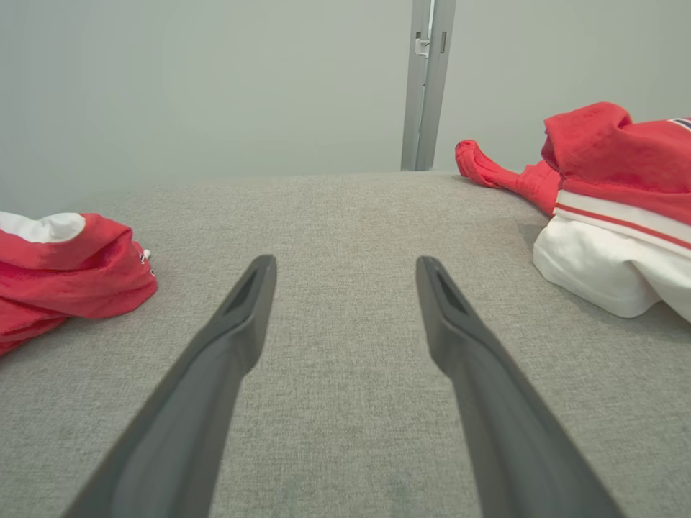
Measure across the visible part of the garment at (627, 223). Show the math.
True span: about 12.4 cm
Opposite edges: (618, 314), (638, 123)
Apparent span = sqrt((638 - 618)^2 + (314 - 123)^2) = 192 px
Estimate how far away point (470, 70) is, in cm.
65.9
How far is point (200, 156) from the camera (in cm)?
72.2
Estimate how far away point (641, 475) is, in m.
0.16
